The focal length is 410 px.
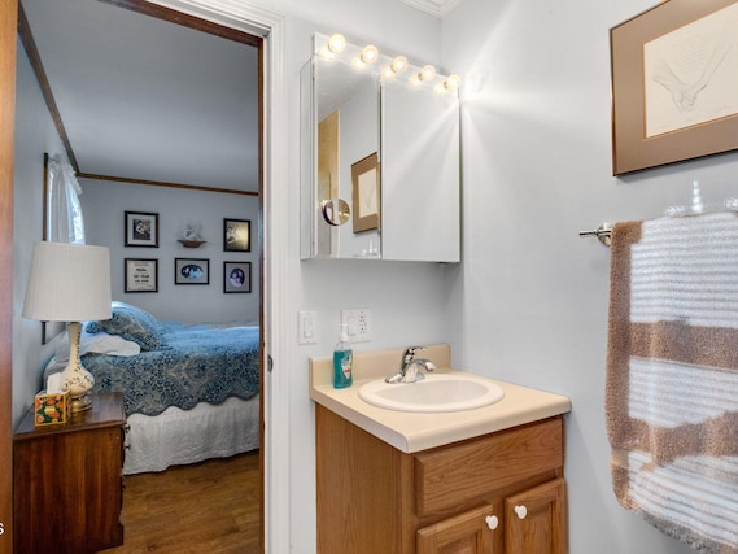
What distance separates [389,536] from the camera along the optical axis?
1.05 meters

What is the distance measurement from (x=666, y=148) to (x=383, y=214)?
825mm

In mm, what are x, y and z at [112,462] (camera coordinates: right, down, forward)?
(-1120, 808, 1728)

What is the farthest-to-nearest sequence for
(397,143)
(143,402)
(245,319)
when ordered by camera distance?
1. (245,319)
2. (143,402)
3. (397,143)

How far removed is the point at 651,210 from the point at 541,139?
43 cm

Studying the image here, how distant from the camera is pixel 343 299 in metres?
1.51

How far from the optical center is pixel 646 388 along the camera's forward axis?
1020 millimetres

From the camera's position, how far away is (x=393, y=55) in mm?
1641

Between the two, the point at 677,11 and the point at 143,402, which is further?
the point at 143,402

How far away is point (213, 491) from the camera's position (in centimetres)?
237

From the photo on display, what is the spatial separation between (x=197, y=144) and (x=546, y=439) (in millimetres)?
3546

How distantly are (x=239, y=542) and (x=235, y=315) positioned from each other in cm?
366

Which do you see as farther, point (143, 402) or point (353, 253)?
point (143, 402)

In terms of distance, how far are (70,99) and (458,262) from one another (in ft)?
9.28

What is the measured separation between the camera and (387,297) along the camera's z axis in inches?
64.1

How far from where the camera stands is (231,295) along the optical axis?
17.3ft

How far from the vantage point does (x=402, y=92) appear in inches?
61.1

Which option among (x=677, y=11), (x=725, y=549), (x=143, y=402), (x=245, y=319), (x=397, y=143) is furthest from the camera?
(x=245, y=319)

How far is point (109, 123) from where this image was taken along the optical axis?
3.11 meters

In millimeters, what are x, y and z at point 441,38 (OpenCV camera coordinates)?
(311, -1031, 1781)

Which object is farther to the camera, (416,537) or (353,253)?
(353,253)

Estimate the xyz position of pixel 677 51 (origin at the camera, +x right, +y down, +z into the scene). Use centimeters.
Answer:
(77, -56, 106)

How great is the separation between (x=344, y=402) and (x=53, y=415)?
4.49 feet
